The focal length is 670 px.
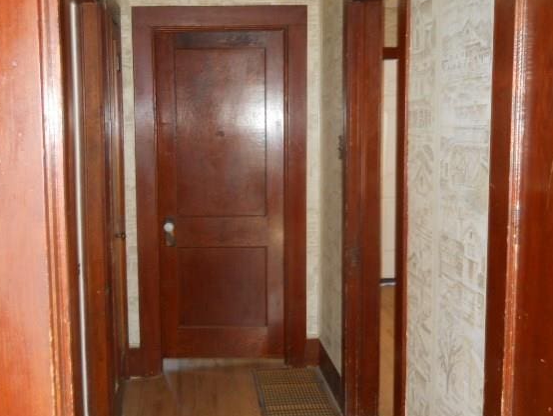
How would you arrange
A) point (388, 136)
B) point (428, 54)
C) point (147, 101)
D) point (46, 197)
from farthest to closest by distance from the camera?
1. point (388, 136)
2. point (147, 101)
3. point (428, 54)
4. point (46, 197)

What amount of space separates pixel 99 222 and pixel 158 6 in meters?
1.38

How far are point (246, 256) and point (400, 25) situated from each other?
206 centimetres

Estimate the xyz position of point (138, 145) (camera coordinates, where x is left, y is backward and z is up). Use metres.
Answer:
(0.78, -3.75, 0.35)

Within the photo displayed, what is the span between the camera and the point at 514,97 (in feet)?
4.49

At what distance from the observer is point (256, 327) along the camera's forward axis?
13.3 feet

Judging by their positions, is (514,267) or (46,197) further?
(514,267)

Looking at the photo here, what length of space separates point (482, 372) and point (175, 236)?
255 centimetres

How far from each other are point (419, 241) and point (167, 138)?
211 cm

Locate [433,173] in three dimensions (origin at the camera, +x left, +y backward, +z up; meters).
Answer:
(-0.46, -1.96, 0.10)

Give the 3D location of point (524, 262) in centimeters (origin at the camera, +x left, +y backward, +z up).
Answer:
(-51, -137, -11)

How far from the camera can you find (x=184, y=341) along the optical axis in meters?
4.01

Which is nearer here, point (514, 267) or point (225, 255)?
point (514, 267)

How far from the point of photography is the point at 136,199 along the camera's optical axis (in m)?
3.79

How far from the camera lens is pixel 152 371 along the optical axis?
3.87 metres

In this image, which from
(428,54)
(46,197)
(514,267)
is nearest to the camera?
(46,197)

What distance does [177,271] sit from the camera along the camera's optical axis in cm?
395

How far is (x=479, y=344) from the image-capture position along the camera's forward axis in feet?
5.40

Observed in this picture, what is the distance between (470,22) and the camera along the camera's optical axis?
65.7 inches

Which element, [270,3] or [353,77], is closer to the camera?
[353,77]

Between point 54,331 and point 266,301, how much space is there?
2989 millimetres

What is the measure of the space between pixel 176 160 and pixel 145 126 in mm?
272

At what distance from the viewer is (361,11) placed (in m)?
3.11
